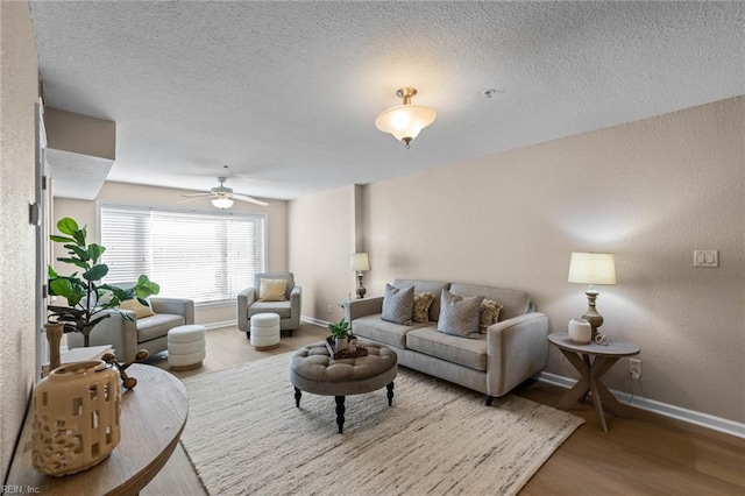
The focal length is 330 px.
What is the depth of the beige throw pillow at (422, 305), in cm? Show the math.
Endpoints: (424, 291), (421, 323)
True size ~ 36.9 cm
Apparent size = sqrt((424 - 421)**2 + (323 - 291)**2) = 32 px
Depth = focal length * true size / apparent size = 330 * 36.9 / 32 = 380.5 cm
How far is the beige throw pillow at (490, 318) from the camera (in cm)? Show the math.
Endpoints: (489, 299), (484, 333)
True size ~ 33.8 cm
Apparent size = sqrt((489 - 484)**2 + (333 - 299)**2) = 34 px
Depth = focal length * true size / apparent size = 330 * 33.8 / 34 = 328.1 cm
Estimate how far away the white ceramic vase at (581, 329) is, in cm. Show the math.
Endpoints: (580, 318), (580, 344)
True size ~ 19.7 cm
Apparent size = 344 - 318 = 26 px
Depth = focal length * true size / apparent size = 330 * 19.7 / 26 = 250.0 cm
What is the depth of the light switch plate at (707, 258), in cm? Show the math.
Endpoints: (693, 258), (719, 258)
True size ~ 18.6 cm
Apparent size = 719 - 693 = 26 px
Depth = focal length * true size / apparent size = 330 * 18.6 / 26 = 236.1 cm
